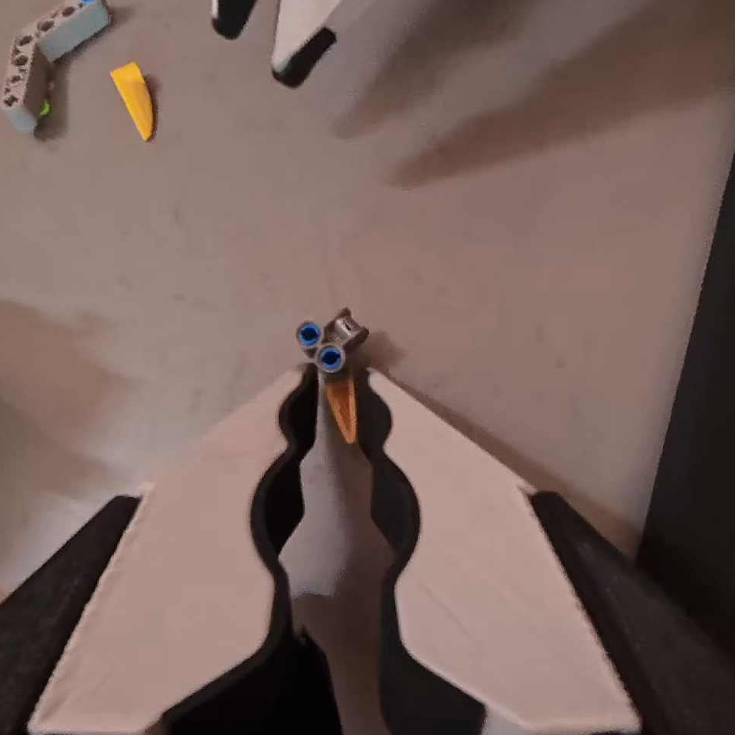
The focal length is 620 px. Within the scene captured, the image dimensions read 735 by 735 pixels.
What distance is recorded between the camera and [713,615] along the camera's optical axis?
12.0 cm

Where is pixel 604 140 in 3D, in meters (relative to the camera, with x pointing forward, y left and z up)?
(0.175, -0.063, 0.059)

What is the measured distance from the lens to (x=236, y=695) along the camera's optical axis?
0.063 m

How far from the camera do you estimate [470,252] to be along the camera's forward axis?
16.9 centimetres

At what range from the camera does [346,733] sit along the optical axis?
13.5 centimetres

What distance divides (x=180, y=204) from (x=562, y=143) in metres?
0.108

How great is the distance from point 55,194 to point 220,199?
52mm

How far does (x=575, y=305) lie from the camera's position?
0.531ft

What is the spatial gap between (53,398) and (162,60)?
11.0 cm

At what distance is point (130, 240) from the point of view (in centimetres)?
18.2

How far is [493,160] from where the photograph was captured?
17.7 cm

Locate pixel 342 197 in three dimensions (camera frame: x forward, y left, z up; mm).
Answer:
(179, 7, 46)

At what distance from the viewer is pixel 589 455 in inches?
5.87

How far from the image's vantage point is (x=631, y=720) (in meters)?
0.062

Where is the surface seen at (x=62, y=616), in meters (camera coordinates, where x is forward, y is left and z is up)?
(0.071, 0.037, -0.030)
